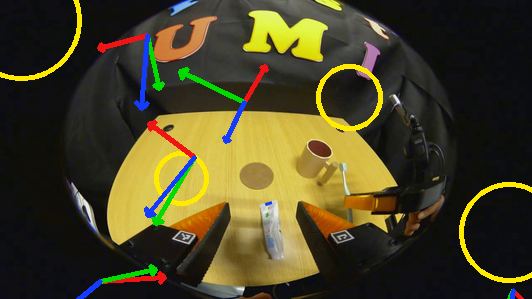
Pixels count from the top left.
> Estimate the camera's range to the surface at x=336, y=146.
It's roughly 49.4 centimetres from the lens.
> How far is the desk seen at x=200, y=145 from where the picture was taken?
The depth is 41.0 centimetres.
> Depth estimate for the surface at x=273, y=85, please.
54.1 centimetres, roughly.
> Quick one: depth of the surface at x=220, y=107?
60.3 centimetres or so.
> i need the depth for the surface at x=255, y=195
30.2 centimetres or so.
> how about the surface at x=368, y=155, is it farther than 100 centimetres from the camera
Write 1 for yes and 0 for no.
0
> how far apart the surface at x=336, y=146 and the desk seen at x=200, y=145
52.1 centimetres or so.
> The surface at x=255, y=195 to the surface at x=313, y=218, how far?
Around 21.4 centimetres.
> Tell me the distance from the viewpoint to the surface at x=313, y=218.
Somewhere near 10.5 centimetres.
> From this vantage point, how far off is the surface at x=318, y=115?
70.6 centimetres or so.
